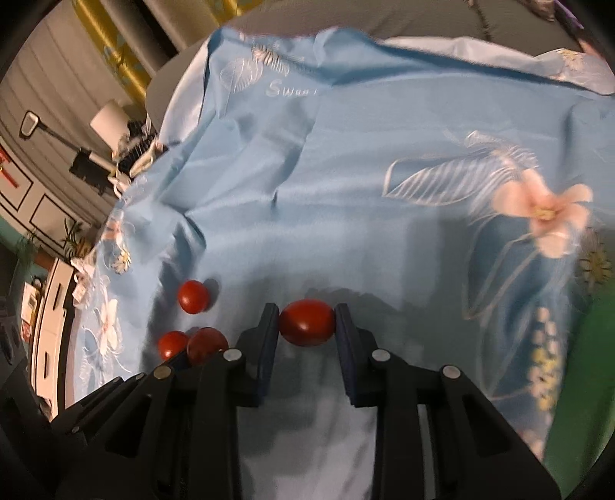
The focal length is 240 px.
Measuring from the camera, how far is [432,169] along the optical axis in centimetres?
13.5

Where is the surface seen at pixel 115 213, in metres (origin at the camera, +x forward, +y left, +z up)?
(0.370, 0.408, 0.080)

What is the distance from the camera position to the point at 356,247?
0.165 metres

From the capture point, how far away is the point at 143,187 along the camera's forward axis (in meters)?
0.369

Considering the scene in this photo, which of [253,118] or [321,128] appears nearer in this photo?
[321,128]

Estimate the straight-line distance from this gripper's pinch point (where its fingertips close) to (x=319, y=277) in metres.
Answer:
0.041

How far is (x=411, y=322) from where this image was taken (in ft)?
0.421

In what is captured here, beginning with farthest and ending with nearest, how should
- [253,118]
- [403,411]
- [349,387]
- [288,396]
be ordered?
[253,118], [288,396], [349,387], [403,411]

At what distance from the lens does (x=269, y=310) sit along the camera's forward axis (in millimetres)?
112

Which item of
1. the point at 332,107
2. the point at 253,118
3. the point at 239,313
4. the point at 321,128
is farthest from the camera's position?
the point at 253,118

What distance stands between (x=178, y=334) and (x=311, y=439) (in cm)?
12.7

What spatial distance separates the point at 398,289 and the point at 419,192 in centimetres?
6.7

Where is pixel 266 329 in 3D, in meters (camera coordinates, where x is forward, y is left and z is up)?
(0.095, 0.018, -0.033)

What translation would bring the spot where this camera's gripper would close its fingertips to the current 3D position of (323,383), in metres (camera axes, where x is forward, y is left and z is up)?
(-0.001, -0.008, -0.044)

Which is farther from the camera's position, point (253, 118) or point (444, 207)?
point (253, 118)

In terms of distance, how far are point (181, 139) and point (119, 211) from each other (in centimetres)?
21.8

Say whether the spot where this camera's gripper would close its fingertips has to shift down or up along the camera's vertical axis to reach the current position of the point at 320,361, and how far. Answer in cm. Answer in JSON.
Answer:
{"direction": "down", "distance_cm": 3.2}

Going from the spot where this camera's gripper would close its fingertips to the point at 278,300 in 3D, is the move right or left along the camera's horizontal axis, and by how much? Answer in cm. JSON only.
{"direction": "left", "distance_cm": 2.3}

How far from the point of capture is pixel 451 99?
21.0 centimetres

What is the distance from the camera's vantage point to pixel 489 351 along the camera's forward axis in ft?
0.324

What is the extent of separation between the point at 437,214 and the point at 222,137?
0.334 m

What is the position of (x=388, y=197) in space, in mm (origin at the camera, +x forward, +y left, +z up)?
(153, -55, 37)

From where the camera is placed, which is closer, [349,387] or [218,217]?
[349,387]

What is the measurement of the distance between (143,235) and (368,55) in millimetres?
420

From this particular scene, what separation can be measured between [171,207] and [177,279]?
9.5cm

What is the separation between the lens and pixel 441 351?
0.371 ft

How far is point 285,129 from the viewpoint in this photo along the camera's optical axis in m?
0.243
